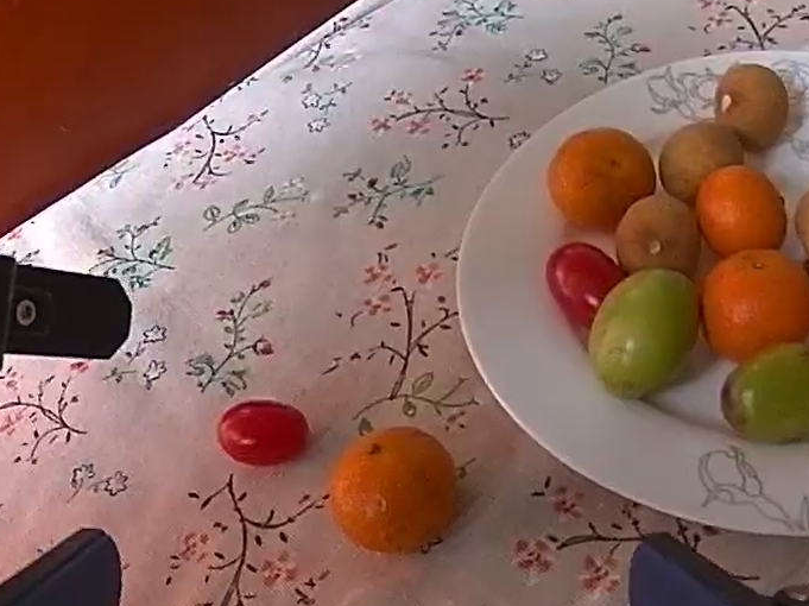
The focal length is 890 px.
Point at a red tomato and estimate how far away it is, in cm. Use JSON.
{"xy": [264, 434], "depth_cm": 25.5}
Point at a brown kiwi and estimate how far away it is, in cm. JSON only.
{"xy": [659, 235], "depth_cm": 24.3}
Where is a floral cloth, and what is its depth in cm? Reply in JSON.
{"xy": [283, 240], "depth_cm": 33.7}
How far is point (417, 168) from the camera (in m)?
0.346
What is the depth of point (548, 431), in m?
0.223
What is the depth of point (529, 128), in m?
0.339
